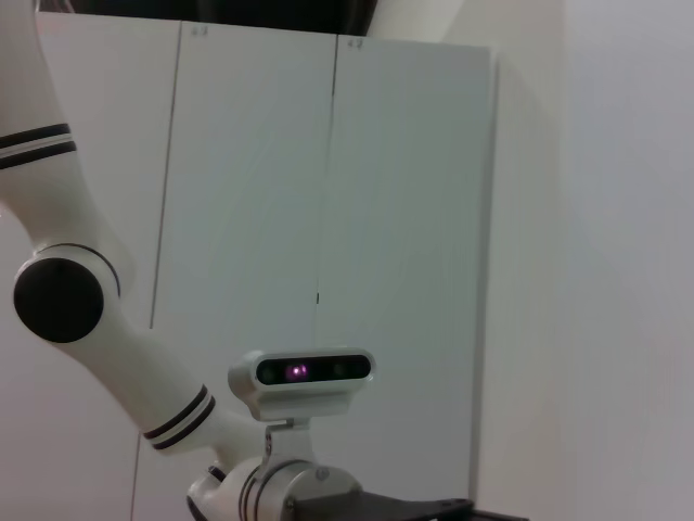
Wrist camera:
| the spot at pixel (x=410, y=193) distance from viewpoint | 1.37 m |
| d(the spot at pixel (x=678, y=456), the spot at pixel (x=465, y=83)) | 0.89 m |
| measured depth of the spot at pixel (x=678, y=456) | 0.72 m |
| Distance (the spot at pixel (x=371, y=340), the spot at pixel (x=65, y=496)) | 0.70 m |
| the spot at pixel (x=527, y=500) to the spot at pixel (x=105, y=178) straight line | 1.00 m |
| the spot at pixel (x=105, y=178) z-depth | 1.34 m |
